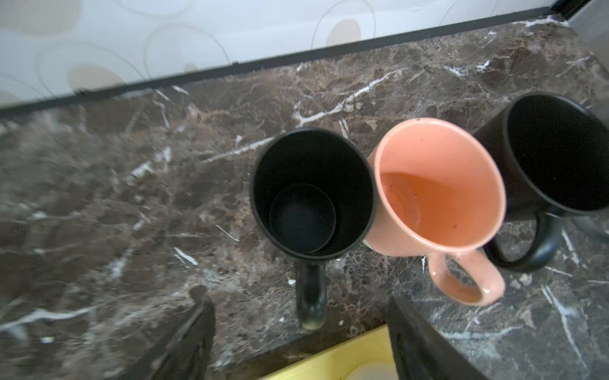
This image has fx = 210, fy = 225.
the slim black mug at (x=313, y=194) z distance from camera: 22.4 cm.
farther object (the point at (x=288, y=18) | the point at (x=66, y=296)): The point at (x=288, y=18).
camera-to-point at (x=318, y=277) distance: 13.2 cm.
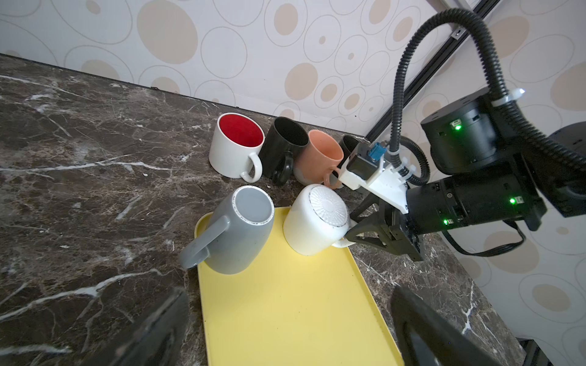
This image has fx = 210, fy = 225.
the grey mug at (x=241, y=228) z distance from camera: 22.2 cm.
farther object (the white mug at (x=316, y=218) | the point at (x=168, y=86)): The point at (x=168, y=86).
camera-to-point at (x=70, y=299) distance: 20.0 cm.
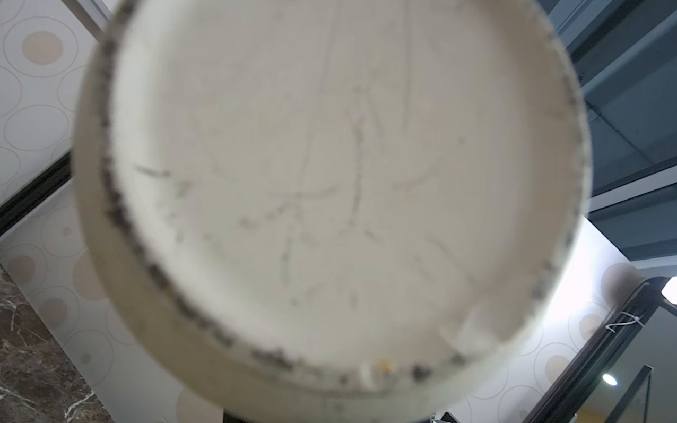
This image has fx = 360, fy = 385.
the point at (x=661, y=106) z distance from camera: 238.3 cm.
farther object (the point at (x=116, y=69) | the point at (x=33, y=273)): The point at (x=33, y=273).
camera-to-point at (x=123, y=372) distance: 68.1 cm.
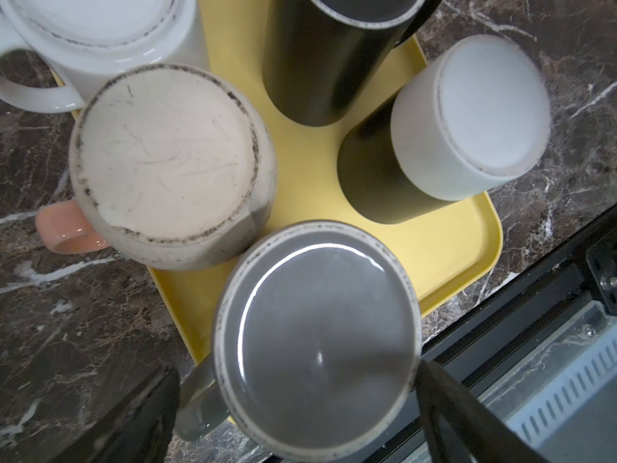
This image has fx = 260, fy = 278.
the upright grey-lined yellow ceramic mug at (x=315, y=313) z distance from camera: 9.0 cm.
farther object (the point at (x=145, y=420) | the point at (x=308, y=59)): The point at (x=308, y=59).
camera-to-point at (x=425, y=376) distance: 9.0 cm.
